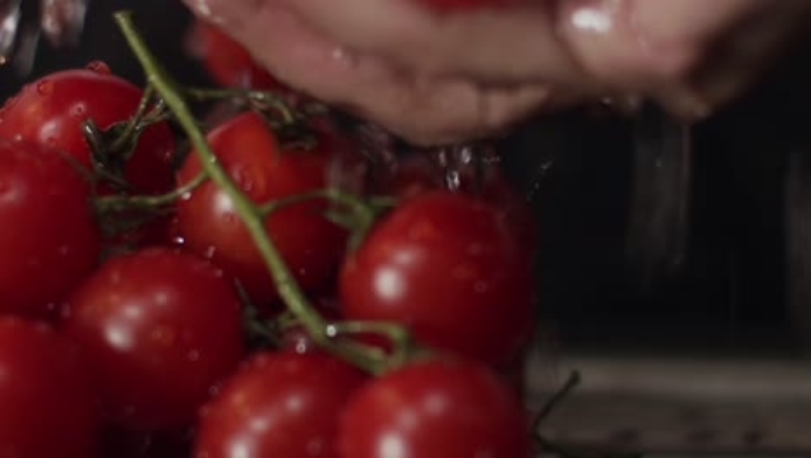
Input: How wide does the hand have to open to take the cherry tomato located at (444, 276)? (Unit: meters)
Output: 0.030
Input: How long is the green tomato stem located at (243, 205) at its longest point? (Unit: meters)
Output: 0.074
